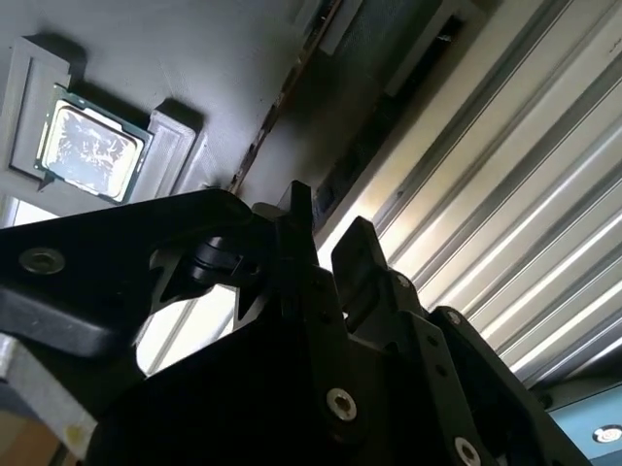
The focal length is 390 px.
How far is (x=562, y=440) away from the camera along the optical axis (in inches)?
3.14

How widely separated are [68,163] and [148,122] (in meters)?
0.035

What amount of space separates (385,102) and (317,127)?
28mm

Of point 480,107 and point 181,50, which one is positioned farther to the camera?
point 480,107

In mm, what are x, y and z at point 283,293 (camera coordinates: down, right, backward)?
(14, -6, -89)

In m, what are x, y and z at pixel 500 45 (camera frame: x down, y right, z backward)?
(-0.073, 0.074, -0.148)

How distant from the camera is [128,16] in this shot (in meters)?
0.134

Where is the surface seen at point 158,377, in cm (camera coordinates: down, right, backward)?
(2.5, -2.6, -6.5)

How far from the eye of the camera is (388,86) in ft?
0.458

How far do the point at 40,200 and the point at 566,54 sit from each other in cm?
23.0

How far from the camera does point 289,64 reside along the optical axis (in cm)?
14.3

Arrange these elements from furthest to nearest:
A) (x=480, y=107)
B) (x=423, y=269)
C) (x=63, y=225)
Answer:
1. (x=423, y=269)
2. (x=480, y=107)
3. (x=63, y=225)

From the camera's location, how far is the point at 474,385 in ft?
0.305

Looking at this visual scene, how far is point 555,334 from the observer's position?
0.757 ft

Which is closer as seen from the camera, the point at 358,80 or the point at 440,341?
the point at 440,341

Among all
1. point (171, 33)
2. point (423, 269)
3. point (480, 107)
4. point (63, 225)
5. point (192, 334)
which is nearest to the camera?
point (63, 225)

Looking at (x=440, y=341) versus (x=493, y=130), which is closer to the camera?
(x=440, y=341)

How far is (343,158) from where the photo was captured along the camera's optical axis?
163 mm

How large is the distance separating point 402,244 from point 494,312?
7.6 cm

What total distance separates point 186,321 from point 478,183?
0.172 m

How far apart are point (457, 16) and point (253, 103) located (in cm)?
7.7

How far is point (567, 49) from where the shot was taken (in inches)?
5.89

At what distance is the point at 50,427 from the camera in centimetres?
6.2
